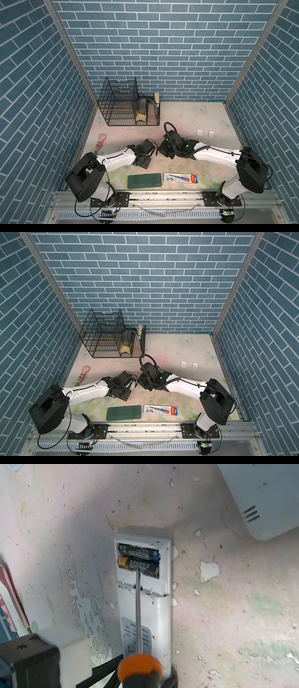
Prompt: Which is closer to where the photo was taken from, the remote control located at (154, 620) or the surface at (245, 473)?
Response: the surface at (245, 473)

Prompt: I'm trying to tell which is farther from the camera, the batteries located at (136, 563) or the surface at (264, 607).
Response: the batteries located at (136, 563)

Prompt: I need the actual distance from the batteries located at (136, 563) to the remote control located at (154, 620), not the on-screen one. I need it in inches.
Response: approx. 1.7 inches

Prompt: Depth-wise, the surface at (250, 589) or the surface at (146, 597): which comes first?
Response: the surface at (250, 589)

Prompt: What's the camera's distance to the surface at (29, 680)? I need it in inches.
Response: approx. 4.2 inches

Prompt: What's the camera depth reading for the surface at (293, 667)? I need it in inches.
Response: approx. 5.6 inches

